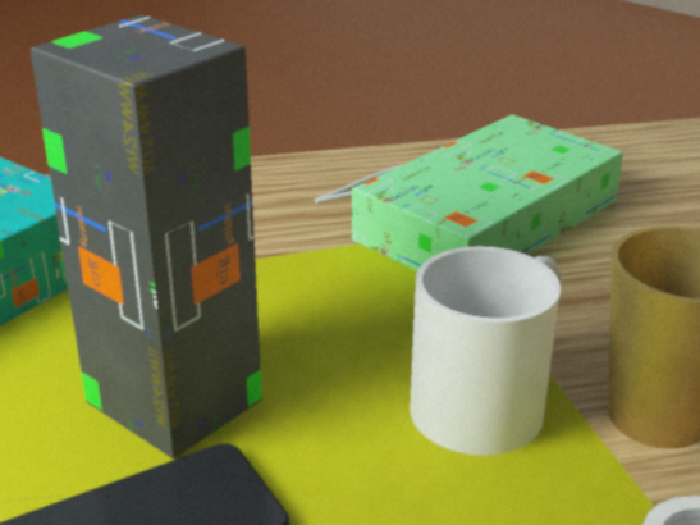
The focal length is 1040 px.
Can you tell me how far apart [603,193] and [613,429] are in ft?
0.797

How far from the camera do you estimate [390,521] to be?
475 mm

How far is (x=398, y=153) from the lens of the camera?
822mm

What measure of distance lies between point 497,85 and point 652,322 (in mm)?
2303

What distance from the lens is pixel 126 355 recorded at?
0.499 meters

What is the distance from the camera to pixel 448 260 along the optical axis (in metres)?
0.529

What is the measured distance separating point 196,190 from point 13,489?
17.0 cm

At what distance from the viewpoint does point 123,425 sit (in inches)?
20.84

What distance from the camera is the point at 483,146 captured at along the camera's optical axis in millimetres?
737

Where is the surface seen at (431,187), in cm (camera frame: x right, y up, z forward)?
(5.3, 4.9, 68.1)

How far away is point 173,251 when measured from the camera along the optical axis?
1.508 ft

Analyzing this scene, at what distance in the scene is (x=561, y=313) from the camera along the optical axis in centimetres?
62.6

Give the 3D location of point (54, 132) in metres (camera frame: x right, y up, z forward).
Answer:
(-0.132, 0.058, 0.463)
